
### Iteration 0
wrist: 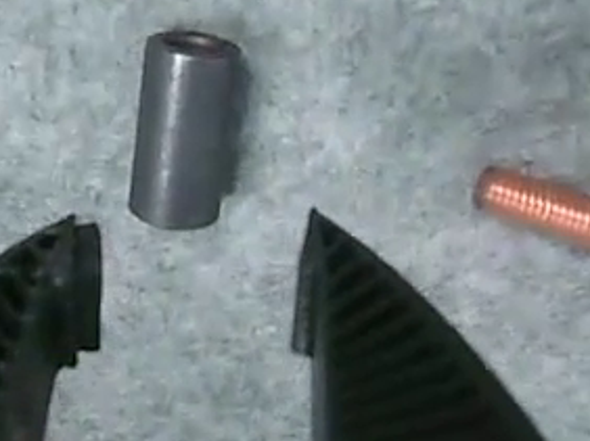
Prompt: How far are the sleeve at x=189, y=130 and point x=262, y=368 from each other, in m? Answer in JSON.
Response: {"result_m": 0.059}

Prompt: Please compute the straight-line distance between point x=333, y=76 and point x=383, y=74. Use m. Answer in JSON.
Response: {"result_m": 0.009}


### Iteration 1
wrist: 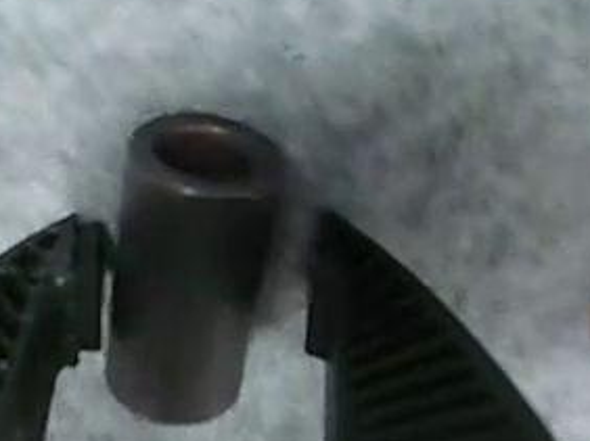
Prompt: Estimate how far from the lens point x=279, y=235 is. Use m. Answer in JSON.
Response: {"result_m": 0.135}

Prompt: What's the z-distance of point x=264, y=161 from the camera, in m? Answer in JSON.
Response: {"result_m": 0.120}


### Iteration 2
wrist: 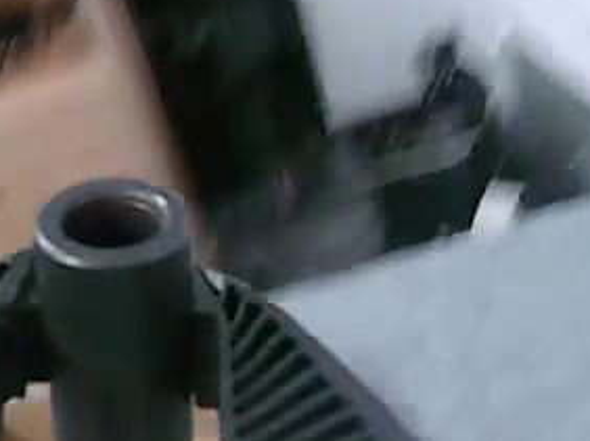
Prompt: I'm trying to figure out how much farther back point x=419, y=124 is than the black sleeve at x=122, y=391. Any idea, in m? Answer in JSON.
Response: {"result_m": 1.719}

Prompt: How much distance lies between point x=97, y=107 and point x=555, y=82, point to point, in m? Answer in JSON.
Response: {"result_m": 0.626}

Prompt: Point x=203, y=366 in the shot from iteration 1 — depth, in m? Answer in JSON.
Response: {"result_m": 0.129}

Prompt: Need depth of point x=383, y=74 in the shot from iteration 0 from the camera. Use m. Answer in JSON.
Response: {"result_m": 0.176}


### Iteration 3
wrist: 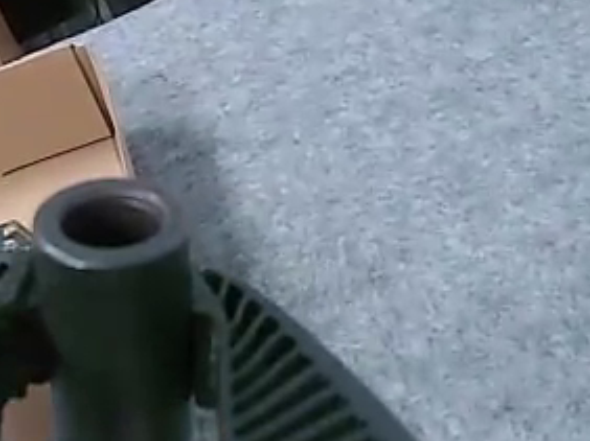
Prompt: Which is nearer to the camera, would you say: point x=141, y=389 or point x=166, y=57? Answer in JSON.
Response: {"result": "point x=141, y=389"}

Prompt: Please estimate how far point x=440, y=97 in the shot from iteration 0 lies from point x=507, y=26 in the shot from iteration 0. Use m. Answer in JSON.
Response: {"result_m": 0.017}

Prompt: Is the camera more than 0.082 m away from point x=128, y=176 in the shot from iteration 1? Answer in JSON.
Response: {"result": true}

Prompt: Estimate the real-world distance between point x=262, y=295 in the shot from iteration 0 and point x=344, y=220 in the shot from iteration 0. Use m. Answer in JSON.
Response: {"result_m": 0.023}

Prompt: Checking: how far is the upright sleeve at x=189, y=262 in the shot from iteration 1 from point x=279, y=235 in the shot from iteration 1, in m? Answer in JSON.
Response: {"result_m": 0.021}

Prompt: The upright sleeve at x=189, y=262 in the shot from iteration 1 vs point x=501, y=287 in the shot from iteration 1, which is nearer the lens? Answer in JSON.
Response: {"result": "upright sleeve at x=189, y=262 in the shot from iteration 1"}

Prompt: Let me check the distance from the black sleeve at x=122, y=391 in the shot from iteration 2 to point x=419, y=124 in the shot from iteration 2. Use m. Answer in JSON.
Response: {"result_m": 1.750}

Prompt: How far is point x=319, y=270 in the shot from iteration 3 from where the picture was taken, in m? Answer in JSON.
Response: {"result_m": 0.424}

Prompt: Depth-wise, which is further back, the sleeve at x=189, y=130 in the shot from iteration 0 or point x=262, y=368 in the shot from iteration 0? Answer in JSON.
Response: {"result": "point x=262, y=368 in the shot from iteration 0"}

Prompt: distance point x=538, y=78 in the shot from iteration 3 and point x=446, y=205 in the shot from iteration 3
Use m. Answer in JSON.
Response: {"result_m": 0.085}

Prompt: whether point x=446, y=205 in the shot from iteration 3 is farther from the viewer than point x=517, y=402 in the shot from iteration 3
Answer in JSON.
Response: {"result": true}

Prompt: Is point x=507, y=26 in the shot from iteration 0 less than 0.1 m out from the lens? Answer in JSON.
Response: {"result": false}

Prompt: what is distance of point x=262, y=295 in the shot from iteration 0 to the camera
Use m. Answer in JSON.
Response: {"result_m": 0.197}

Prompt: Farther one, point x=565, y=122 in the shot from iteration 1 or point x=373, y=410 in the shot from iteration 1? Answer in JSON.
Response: {"result": "point x=565, y=122 in the shot from iteration 1"}

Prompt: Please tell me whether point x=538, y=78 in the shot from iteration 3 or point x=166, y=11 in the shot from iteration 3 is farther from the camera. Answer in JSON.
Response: {"result": "point x=166, y=11 in the shot from iteration 3"}

